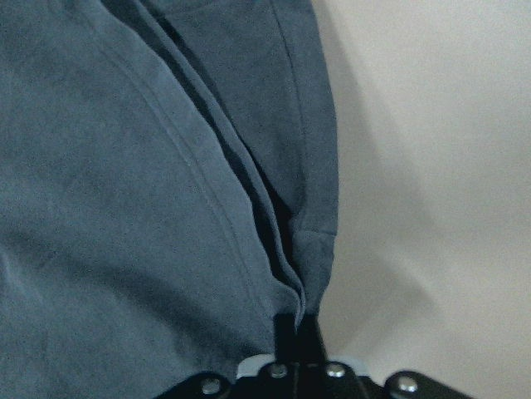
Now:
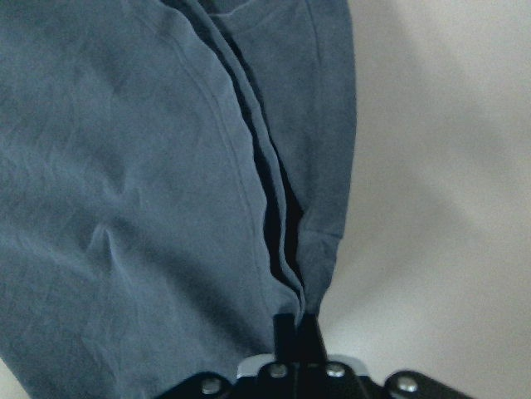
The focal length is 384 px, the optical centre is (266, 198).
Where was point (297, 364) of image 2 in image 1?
on the gripper
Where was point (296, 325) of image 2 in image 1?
on the gripper
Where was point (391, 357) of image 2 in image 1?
out of view
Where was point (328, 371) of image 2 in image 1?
on the gripper
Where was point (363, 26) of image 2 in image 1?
[326, 21]
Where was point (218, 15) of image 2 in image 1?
out of view
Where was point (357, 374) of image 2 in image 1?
on the gripper
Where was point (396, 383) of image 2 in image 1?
on the gripper
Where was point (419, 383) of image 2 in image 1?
on the gripper
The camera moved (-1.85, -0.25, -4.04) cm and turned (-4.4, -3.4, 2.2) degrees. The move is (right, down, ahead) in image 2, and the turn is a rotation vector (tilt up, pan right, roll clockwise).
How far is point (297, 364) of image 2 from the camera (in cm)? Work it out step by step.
Same point in image 1: it moves with the camera, so can't triangulate
Depth by eye ≈ 11.0 cm
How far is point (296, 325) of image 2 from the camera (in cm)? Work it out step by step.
Same point in image 1: it moves with the camera, so can't triangulate
Depth by eye ≈ 13.5 cm
